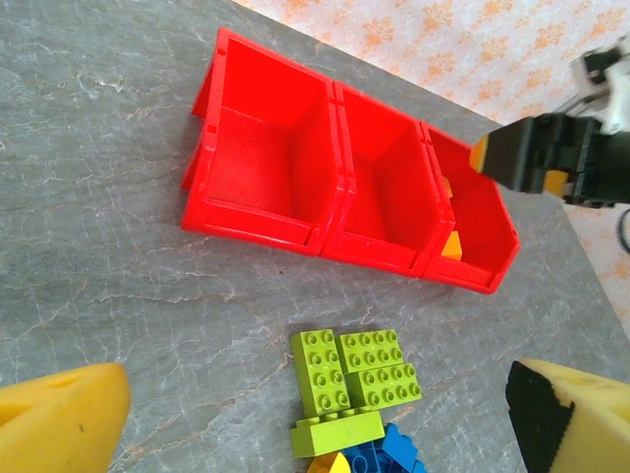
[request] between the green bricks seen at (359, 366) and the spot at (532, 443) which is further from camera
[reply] the green bricks seen at (359, 366)
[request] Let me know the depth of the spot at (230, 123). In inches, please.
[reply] 15.6 inches
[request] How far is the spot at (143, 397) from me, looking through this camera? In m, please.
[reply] 0.250 metres
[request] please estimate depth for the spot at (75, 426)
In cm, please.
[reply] 7.6 centimetres
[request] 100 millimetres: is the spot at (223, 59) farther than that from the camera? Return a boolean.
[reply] true
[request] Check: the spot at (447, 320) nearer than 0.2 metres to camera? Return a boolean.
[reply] false
